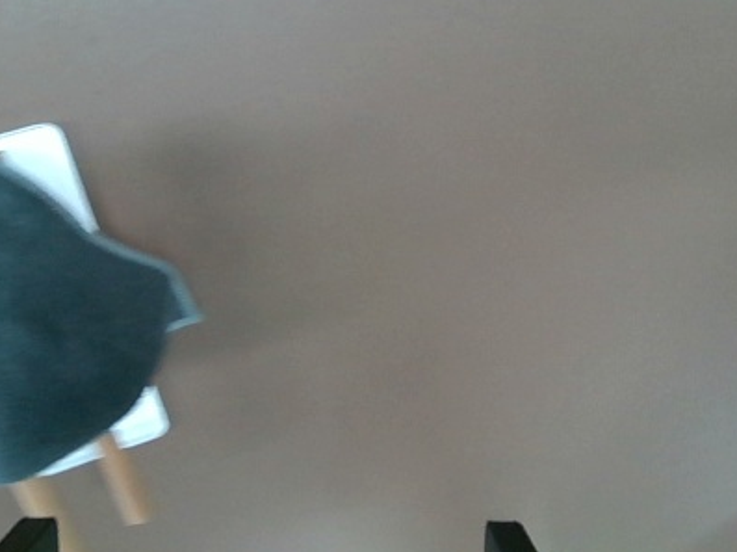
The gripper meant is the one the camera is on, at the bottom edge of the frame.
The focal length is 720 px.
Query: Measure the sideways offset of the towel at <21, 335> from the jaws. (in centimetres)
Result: left 14.2
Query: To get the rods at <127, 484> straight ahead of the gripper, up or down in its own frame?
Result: down
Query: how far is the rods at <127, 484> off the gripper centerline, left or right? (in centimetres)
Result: left 10.8
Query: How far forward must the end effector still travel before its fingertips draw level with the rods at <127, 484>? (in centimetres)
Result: 26.5
